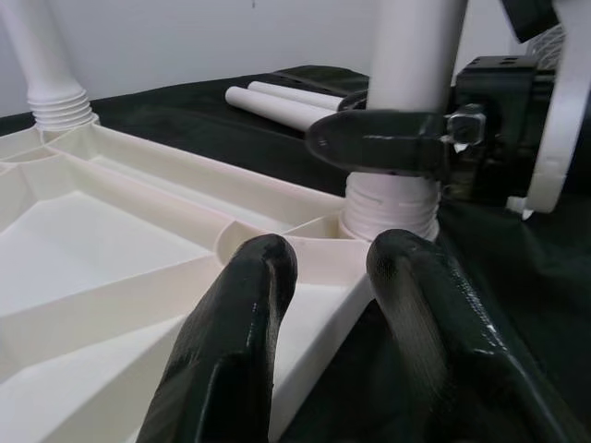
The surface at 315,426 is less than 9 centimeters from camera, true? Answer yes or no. No.
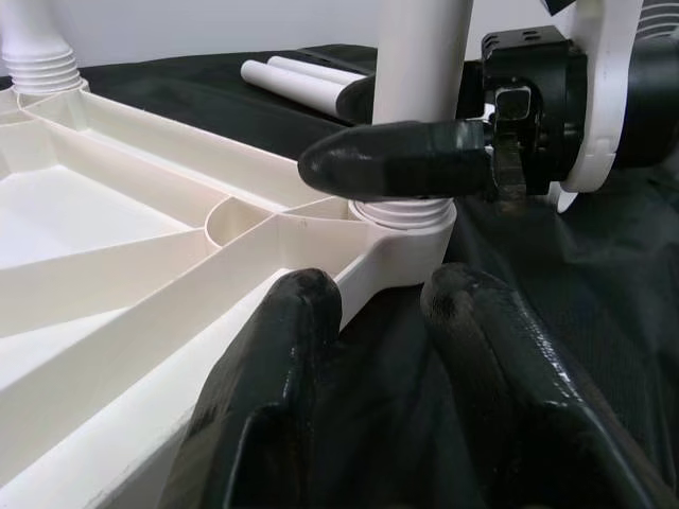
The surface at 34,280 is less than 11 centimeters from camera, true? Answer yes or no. No.
